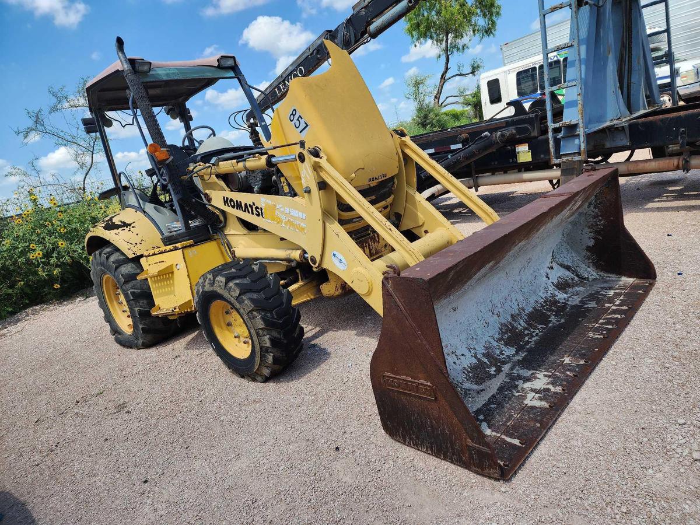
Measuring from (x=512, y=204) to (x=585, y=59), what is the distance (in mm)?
2863

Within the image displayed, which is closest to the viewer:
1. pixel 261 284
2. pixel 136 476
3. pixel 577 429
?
pixel 577 429

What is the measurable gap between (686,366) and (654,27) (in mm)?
13400

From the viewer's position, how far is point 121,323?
5105mm

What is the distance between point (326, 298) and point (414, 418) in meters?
2.87

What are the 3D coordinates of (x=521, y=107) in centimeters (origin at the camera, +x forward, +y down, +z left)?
(698, -242, -267)

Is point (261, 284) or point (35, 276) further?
point (35, 276)

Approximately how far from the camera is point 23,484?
288 cm

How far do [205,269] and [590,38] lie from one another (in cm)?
527

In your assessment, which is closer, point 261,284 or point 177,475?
point 177,475

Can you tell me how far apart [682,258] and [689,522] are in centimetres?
318

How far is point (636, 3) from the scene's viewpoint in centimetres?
616

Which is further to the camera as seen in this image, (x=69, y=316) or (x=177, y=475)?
(x=69, y=316)

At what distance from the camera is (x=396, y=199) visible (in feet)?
12.8

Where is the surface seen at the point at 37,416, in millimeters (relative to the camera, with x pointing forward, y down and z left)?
(3805, 1302, 2651)

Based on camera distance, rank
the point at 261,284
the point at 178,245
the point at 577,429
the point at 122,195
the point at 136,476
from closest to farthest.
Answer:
the point at 577,429, the point at 136,476, the point at 261,284, the point at 178,245, the point at 122,195

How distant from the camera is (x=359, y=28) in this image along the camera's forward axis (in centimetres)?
511

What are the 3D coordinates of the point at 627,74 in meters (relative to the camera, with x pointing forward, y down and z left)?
(6.41, -2.68, -3.96)

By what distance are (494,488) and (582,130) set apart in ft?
15.6

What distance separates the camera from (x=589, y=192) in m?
3.51

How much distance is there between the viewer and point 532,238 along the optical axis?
122 inches

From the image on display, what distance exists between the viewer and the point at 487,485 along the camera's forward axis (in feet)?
6.64

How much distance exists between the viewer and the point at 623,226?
3.62m
